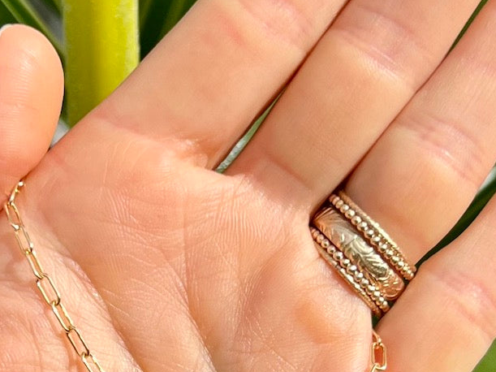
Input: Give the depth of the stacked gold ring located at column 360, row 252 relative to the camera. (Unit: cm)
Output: About 20.7 cm
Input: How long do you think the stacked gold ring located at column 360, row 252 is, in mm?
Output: About 19 mm
